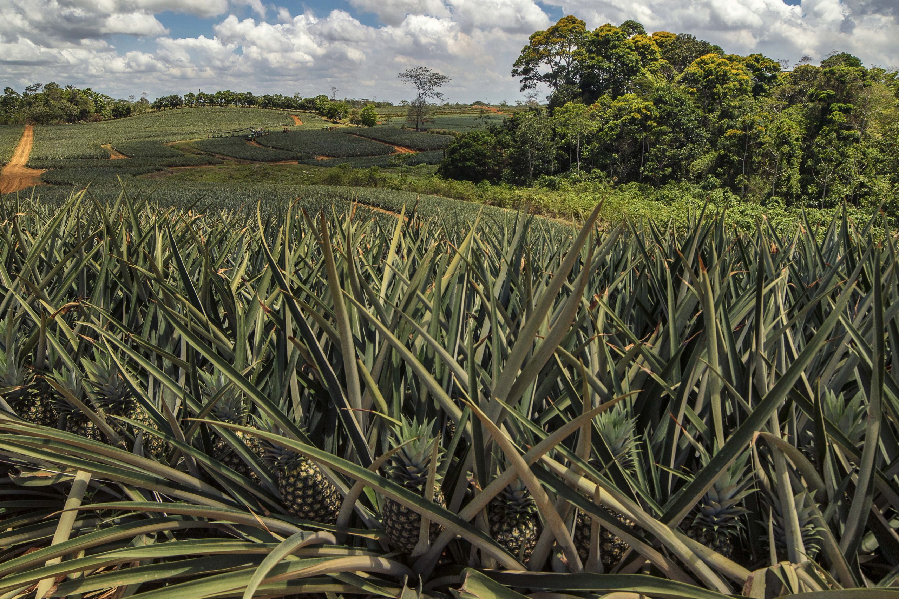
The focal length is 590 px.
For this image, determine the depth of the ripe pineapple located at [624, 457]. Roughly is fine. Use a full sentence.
The ripe pineapple located at [624, 457] has a depth from the camera of 1.05m.
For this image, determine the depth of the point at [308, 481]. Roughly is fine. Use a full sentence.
The point at [308, 481] has a depth from the camera of 1.06m.
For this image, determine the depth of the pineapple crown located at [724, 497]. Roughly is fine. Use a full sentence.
The pineapple crown located at [724, 497] has a depth from the camera of 1.04m.
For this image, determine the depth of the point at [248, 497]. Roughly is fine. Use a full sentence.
The point at [248, 497] has a depth from the camera of 1.07m.
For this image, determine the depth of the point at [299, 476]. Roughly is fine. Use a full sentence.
The point at [299, 476] has a depth from the camera of 1.06m.
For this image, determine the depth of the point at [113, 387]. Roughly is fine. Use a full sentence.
The point at [113, 387] has a depth from the camera of 1.09m.
